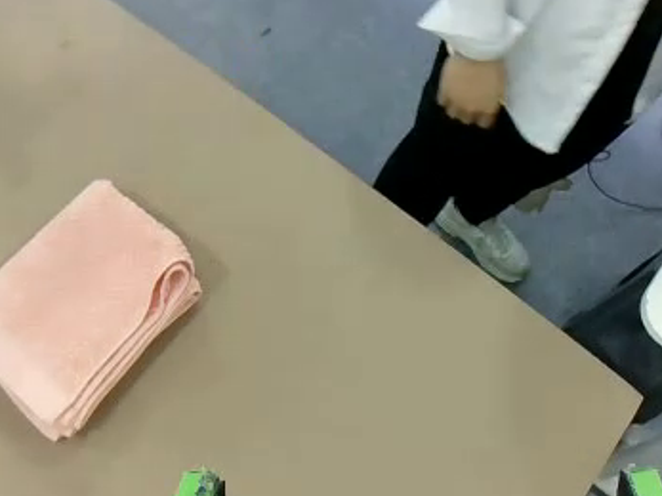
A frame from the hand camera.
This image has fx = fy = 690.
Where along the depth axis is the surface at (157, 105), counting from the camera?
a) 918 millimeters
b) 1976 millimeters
a) 918 millimeters
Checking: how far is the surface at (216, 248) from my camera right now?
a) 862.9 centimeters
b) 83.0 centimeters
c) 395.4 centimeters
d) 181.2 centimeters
b) 83.0 centimeters
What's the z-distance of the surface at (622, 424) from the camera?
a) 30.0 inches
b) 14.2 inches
a) 30.0 inches
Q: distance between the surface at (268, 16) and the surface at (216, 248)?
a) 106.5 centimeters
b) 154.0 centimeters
b) 154.0 centimeters
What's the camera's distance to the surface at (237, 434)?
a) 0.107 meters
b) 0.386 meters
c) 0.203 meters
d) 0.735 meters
d) 0.735 meters
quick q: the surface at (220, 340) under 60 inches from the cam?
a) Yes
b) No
a) Yes
